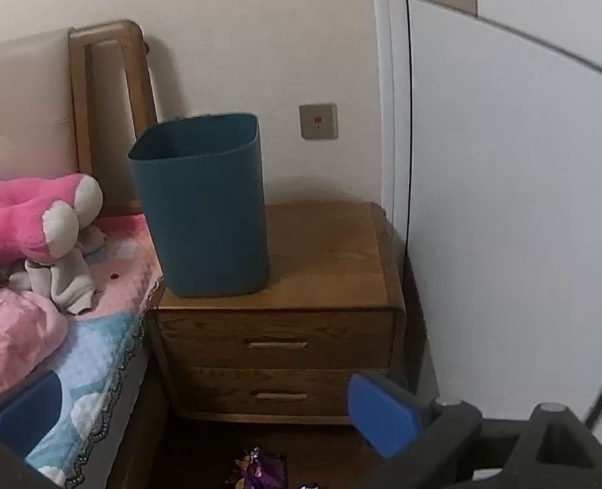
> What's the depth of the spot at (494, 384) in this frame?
517 millimetres
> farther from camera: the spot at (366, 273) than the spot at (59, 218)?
yes
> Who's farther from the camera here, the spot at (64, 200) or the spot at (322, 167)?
the spot at (322, 167)
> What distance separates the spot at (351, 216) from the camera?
1066 millimetres
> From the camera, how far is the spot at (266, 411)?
987 millimetres
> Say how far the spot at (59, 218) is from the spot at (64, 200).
121 millimetres
